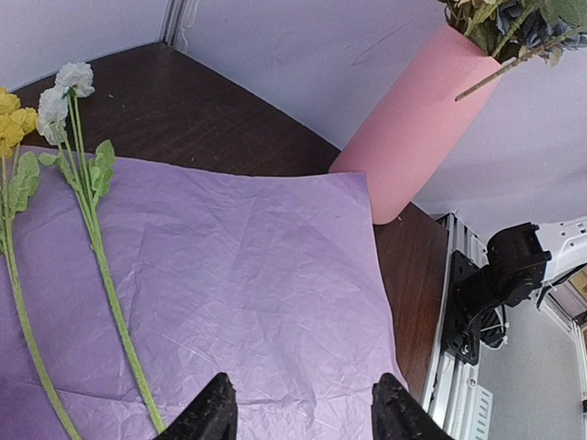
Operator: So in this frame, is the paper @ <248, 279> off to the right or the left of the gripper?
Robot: left
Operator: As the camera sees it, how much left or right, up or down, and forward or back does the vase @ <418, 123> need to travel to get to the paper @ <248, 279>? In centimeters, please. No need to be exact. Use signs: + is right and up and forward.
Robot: [-18, -17, -2]
